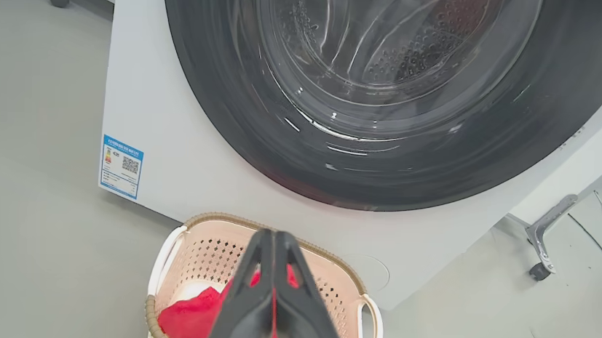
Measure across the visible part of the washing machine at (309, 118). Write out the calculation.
Actual size ≈ 59.0 cm
Endpoints: (103, 118), (589, 118)
Size in the image = 589 − 103 = 486 px
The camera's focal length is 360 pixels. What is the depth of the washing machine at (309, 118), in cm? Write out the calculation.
Distance = focal length × actual size / size in the image = 360 × 59.0 / 486 = 43.7 cm
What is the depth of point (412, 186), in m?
0.439
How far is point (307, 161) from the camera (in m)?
0.449
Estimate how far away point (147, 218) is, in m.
0.615
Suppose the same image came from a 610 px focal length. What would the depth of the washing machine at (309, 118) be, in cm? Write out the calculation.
Distance = focal length × actual size / size in the image = 610 × 59.0 / 486 = 74.1 cm
